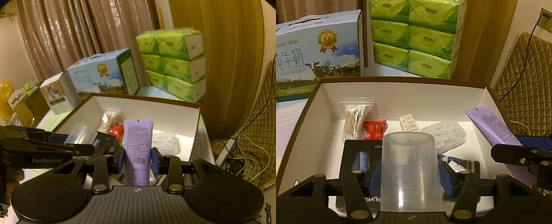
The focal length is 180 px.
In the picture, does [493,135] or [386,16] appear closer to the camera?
[493,135]

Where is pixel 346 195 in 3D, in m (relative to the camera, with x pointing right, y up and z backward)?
(-0.032, -0.039, -0.071)

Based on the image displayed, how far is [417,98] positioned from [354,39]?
0.19m

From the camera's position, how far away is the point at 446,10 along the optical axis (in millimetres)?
364

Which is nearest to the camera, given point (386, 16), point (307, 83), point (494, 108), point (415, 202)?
point (415, 202)

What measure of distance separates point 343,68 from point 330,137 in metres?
0.17

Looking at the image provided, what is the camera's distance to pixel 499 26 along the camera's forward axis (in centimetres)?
67.8

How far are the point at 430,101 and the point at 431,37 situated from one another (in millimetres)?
194

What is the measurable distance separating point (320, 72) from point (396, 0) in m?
0.27

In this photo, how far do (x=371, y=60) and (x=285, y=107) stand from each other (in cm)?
32.6

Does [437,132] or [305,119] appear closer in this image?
[305,119]

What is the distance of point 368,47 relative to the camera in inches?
22.33

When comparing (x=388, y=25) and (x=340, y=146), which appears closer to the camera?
(x=340, y=146)

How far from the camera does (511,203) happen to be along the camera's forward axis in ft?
0.19

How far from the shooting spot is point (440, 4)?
0.36 metres

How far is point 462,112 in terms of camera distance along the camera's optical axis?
1.281 ft

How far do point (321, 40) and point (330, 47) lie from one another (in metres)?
0.03

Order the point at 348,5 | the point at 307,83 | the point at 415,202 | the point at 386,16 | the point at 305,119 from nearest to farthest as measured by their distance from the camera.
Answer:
the point at 415,202 → the point at 305,119 → the point at 307,83 → the point at 386,16 → the point at 348,5

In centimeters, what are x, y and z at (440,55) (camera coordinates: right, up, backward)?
(7.3, 15.7, -46.4)

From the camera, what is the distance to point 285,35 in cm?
29.2

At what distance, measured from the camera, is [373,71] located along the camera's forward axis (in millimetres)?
546

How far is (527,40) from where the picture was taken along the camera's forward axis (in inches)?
23.33

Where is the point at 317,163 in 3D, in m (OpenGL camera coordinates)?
(-0.180, -0.095, -0.283)
